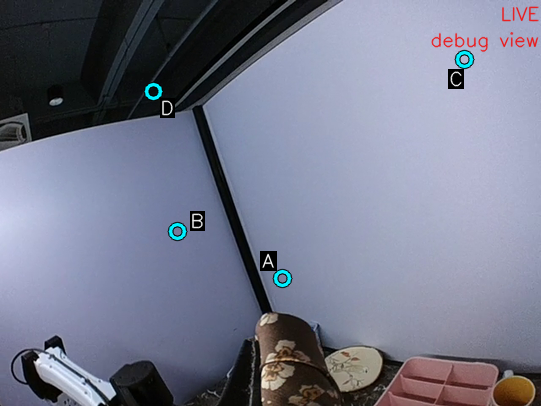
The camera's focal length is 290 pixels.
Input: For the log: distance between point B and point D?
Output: 348.7 cm.
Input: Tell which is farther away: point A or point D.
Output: Point D.
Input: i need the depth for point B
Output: 92.4 cm.
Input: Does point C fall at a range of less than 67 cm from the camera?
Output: Yes.
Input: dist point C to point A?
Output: 83.6 cm.
